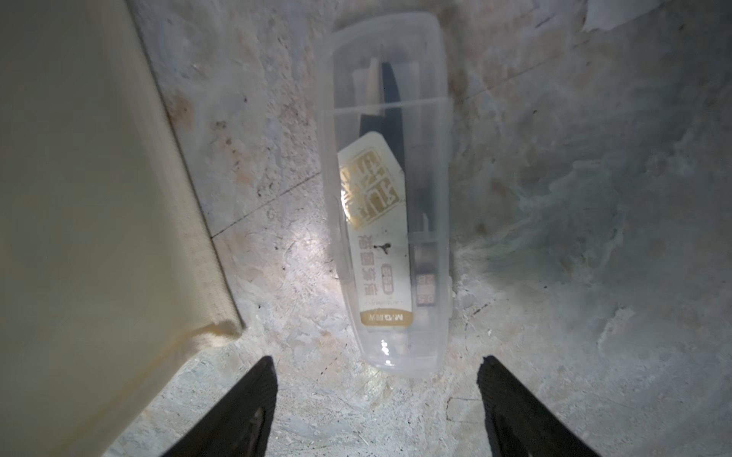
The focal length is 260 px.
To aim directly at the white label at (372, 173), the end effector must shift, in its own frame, up.
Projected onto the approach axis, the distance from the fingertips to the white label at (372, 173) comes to 3 centimeters.
